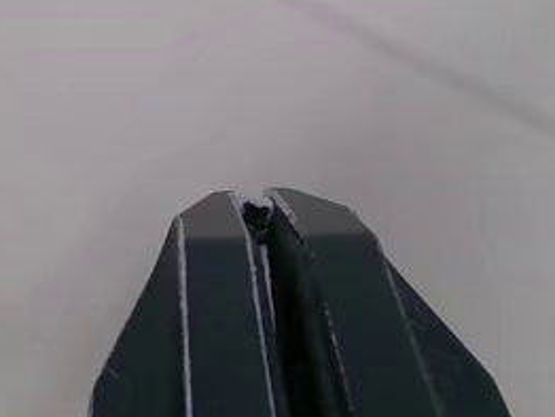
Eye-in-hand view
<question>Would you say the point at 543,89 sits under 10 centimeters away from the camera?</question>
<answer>No</answer>
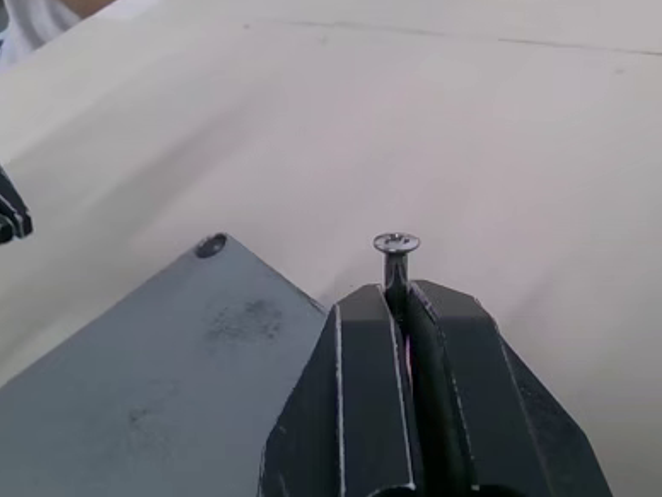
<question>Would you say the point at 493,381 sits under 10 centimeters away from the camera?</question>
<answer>Yes</answer>
